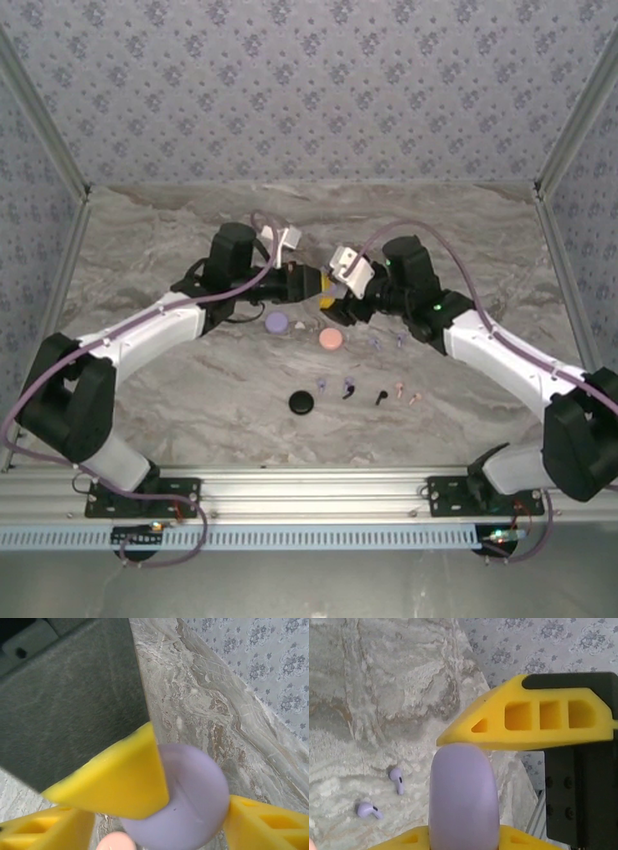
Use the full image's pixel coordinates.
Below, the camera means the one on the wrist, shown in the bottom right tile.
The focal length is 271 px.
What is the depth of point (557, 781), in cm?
13.4
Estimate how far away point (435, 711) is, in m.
0.44
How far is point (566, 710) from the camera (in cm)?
10.1
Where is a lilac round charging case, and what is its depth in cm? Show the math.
Position in the image: (464, 811)
Edge pixels: (429, 819), (499, 819)
Size in the image = 499 − 429 = 70 px
True size ≈ 2.0 cm
Depth = focal length × true size ÷ size in the image = 271 × 2.0 ÷ 70 = 7.7 cm
